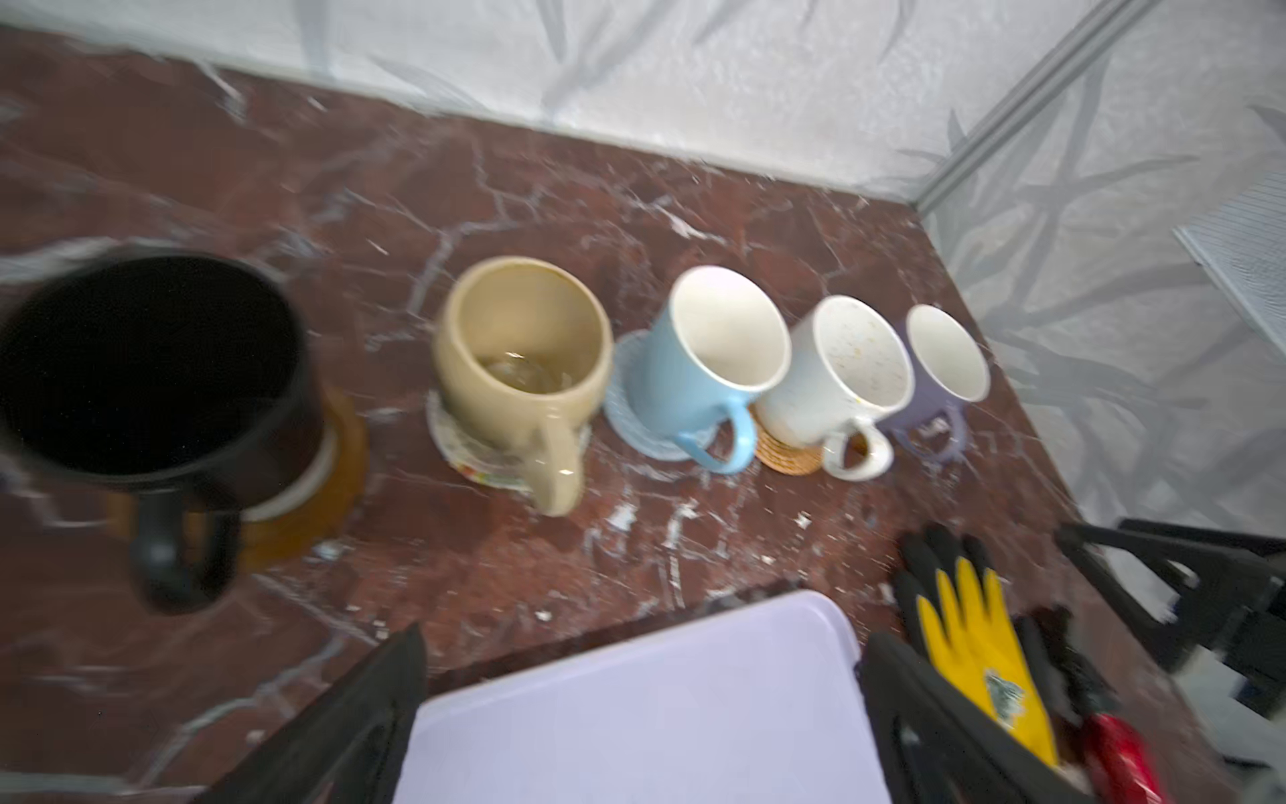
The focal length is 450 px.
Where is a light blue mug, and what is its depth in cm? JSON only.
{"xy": [717, 347], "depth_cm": 34.1}
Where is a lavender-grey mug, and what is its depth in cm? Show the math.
Position in the image: (962, 364)
Edge pixels: (922, 458), (952, 317)
Size in pixels = √((952 - 922)² + (458 - 317)²) = 144 px
Physical size ≈ 13.9 cm
Depth = focal length × physical size / size in pixels = 450 × 13.9 / 144 = 43.4 cm
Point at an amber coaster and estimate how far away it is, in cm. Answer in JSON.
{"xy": [274, 540], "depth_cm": 23.4}
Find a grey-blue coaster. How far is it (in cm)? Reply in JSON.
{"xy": [658, 447], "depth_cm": 34.6}
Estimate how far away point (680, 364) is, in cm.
26.7
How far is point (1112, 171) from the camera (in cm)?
54.5
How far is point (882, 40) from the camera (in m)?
0.507
